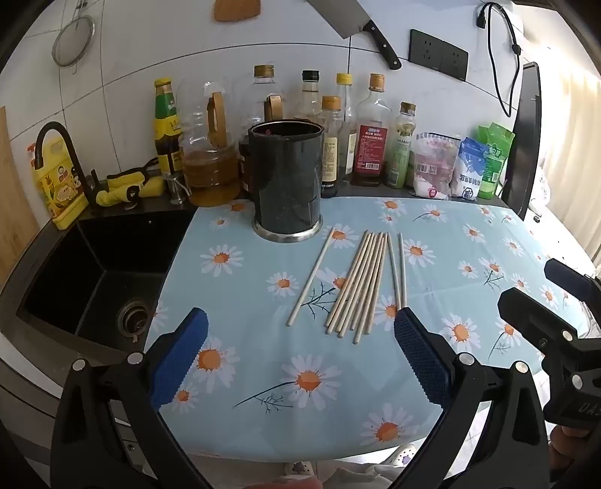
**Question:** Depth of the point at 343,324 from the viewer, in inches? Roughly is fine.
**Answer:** It's about 10 in away.

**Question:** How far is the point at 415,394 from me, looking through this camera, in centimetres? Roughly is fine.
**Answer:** Looks like 18 cm.

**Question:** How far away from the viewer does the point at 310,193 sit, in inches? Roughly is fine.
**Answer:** Looks like 13 in.

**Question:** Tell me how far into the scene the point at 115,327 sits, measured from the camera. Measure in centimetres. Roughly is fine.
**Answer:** About 41 cm from the camera.

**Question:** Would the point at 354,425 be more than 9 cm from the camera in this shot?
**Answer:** Yes

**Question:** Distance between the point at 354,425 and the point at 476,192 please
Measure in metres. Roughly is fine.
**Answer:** I get 0.61 m.

